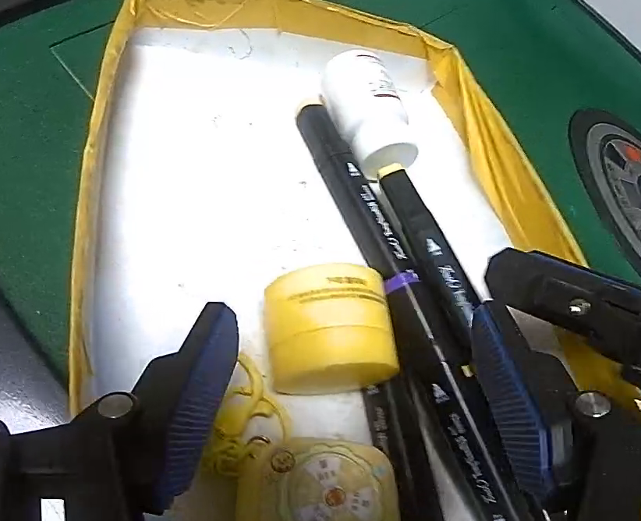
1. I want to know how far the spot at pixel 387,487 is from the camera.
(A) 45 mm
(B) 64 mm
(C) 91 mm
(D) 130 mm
(D)
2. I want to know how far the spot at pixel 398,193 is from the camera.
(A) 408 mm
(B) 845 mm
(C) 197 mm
(C)
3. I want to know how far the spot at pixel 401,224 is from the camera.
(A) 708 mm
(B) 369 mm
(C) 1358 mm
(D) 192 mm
(D)
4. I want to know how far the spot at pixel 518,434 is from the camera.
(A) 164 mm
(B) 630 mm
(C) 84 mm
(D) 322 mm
(C)
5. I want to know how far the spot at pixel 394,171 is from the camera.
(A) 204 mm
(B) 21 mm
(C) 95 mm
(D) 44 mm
(A)
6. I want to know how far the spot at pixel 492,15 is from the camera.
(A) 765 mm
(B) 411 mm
(B)
